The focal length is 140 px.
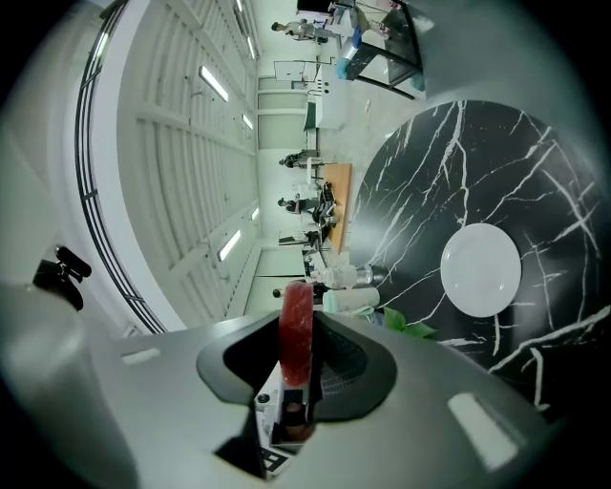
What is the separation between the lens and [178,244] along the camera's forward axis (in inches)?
67.01

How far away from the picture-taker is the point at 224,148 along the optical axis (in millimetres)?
3053

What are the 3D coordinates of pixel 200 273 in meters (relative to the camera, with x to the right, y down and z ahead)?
(-1.814, 0.585, 2.258)

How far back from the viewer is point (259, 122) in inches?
183.97

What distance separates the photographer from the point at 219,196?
118.81 inches

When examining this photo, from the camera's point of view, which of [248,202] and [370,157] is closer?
[370,157]

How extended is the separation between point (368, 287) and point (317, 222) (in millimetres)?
1517

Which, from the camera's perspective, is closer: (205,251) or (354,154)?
(205,251)

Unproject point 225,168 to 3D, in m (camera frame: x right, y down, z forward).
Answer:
(-1.973, -1.877, 3.262)

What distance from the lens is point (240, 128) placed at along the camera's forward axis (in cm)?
389.1

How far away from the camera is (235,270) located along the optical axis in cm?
401.2

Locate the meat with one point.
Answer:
(296, 325)

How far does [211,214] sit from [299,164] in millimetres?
4192

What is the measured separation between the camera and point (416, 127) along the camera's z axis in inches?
9.57

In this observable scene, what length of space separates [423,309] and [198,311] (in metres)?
2.891

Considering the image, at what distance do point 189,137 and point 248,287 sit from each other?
3.973 m

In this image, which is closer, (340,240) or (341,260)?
(340,240)

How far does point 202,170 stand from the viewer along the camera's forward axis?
7.429 ft
